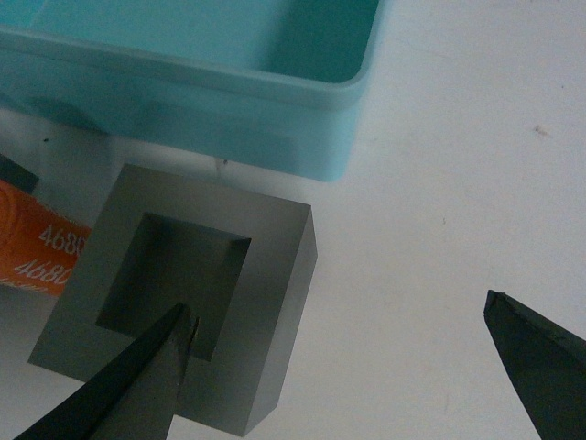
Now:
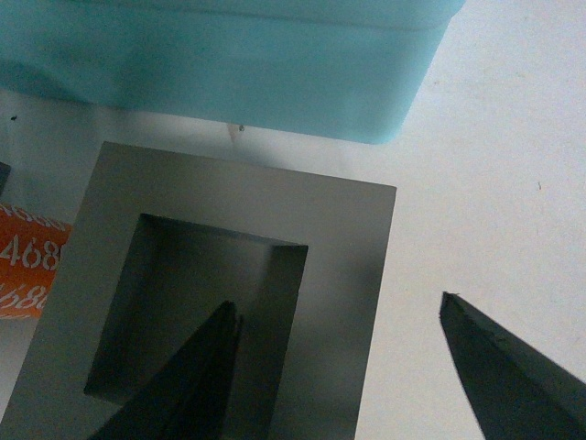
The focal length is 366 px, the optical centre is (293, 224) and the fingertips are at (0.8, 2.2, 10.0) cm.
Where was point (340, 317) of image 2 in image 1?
[265, 285]
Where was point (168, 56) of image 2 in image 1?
[170, 109]
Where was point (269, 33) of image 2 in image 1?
[238, 103]
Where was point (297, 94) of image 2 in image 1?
[262, 143]
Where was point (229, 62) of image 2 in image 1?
[213, 118]
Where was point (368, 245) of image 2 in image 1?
[288, 241]
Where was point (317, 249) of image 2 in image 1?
[256, 241]
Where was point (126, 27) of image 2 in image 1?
[138, 88]
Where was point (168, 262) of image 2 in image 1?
[160, 245]
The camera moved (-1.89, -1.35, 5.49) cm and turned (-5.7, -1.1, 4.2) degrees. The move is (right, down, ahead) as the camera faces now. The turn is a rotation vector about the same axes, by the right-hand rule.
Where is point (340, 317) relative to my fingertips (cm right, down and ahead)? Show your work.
In image 1: (265, 285)
Lens distortion: small
Corrected for the turn = (265, 285) rotated by (5.7, 1.1, -4.2) degrees = (276, 250)
Disparity in y = 250 − 317 = -67 px
Pixels from centre = 250 − 224 = 26 px
Depth = (focal length × move down − pixels from centre × move ahead) / disparity = (366 × (-1.35) − 26 × 5.49) / (-67) = (-494.1 − 142.74) / (-67) = -636.84 / (-67) = 9.5 cm
Right of the camera = (x − centre x) × depth / focal length = (340 − 293) × 9.5 / 366 = 1.2 cm
Down from the camera = (y − centre y) × depth / focal length = (317 − 224) × 9.5 / 366 = 2.4 cm
Offset = (right, down, depth) − fingertips = (1.2, 2.4, 9.5) − (0.8, 2.2, 10.0) = (0.4, 0.2, -0.5) cm
Would the fingertips close on that exact spot? yes
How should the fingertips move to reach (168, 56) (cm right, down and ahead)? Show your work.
In image 1: (170, 109)
Lens distortion: small
Corrected for the turn = (170, 109) rotated by (5.7, 1.1, -4.2) degrees = (164, 78)
Disparity in y = 78 − 56 = 22 px
Pixels from centre = 78 − 224 = -146 px
Depth = (focal length × move down − pixels from centre × move ahead) / disparity = (366 × (-1.35) − (-146) × 5.49) / 22 = (-494.1 − (-801.54)) / 22 = 307.44 / 22 = 14.0 cm
Right of the camera = (x − centre x) × depth / focal length = (168 − 293) × 14.0 / 366 = -4.8 cm
Down from the camera = (y − centre y) × depth / focal length = (56 − 224) × 14.0 / 366 = -6.4 cm
Offset = (right, down, depth) − fingertips = (-4.8, -6.4, 14.0) − (0.8, 2.2, 10.0) = (-5.6, -8.6, 4.0) cm
Would the fingertips close on that exact spot? no
